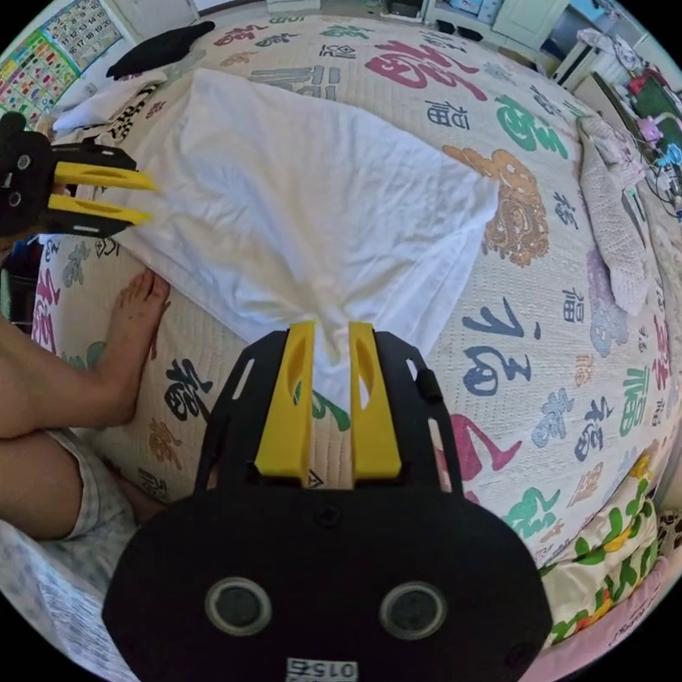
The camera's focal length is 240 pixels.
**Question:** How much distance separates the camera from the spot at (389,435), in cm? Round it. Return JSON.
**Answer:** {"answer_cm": 7}

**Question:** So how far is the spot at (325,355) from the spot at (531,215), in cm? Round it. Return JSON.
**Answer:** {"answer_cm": 33}

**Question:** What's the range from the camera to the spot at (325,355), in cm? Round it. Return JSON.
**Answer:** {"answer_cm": 23}

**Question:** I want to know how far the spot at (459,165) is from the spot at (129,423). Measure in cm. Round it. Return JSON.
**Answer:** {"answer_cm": 58}

